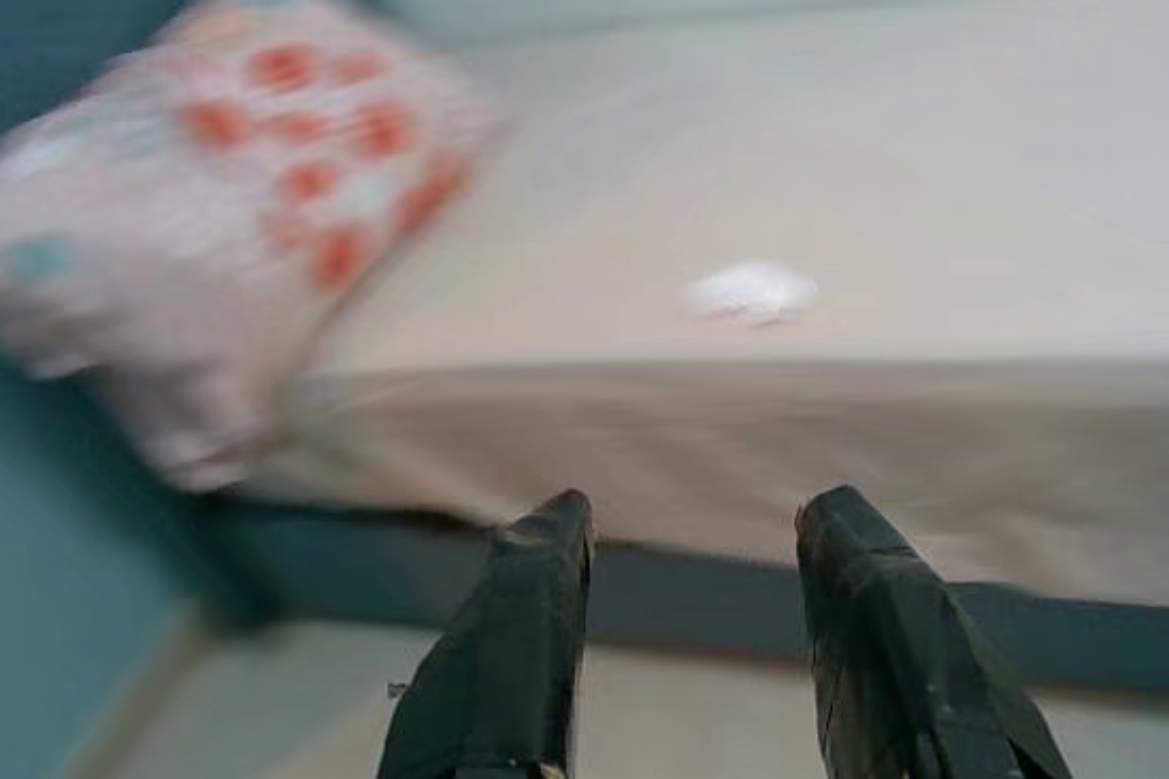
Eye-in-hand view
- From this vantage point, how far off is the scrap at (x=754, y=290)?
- 76.9 centimeters from the camera.
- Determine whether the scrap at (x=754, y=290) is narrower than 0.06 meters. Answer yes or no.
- no
